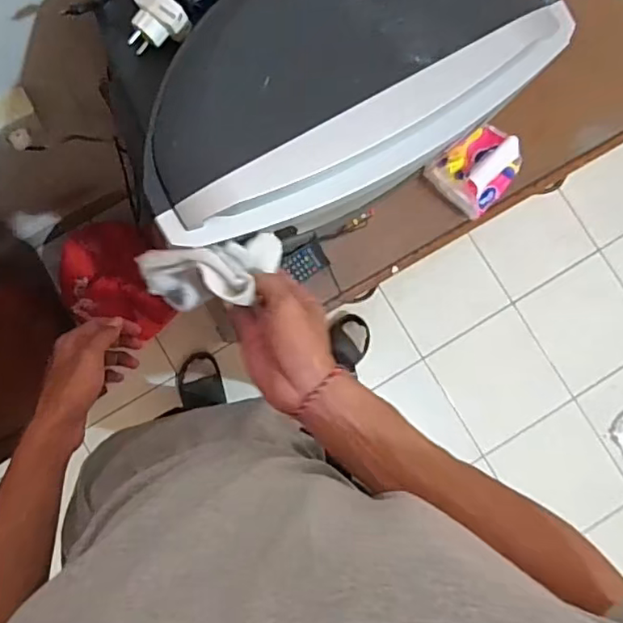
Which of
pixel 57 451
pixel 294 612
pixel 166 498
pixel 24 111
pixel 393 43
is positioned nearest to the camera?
pixel 294 612

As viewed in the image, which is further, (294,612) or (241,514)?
(241,514)

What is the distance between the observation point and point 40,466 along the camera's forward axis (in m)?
0.467

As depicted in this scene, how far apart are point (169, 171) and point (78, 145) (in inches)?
25.37

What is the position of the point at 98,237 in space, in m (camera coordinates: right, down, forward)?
(-0.512, -0.179, 1.265)

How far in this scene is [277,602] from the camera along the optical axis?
26.0cm

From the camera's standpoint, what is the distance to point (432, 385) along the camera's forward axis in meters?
1.609

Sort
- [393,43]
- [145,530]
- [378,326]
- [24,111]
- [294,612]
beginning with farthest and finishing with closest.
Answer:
[378,326]
[24,111]
[393,43]
[145,530]
[294,612]

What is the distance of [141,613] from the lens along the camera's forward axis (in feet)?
0.873

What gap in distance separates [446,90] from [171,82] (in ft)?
0.830

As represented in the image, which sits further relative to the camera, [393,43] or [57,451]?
[393,43]

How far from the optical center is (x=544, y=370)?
168.2cm

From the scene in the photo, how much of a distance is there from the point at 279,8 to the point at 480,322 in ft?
4.266

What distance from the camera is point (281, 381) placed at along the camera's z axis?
47.7 centimetres

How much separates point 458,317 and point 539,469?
44.2cm

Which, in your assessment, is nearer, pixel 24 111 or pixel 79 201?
pixel 24 111

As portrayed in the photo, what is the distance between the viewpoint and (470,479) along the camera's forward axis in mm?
469

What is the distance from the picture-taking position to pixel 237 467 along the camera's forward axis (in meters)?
0.439

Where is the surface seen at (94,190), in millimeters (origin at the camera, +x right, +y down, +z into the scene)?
(-461, -258, 1107)

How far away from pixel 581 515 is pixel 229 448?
1.456 metres

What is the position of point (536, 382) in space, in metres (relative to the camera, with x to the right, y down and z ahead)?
(0.578, 0.179, 1.683)

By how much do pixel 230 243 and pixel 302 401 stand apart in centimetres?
14.8

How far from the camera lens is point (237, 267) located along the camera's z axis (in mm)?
491
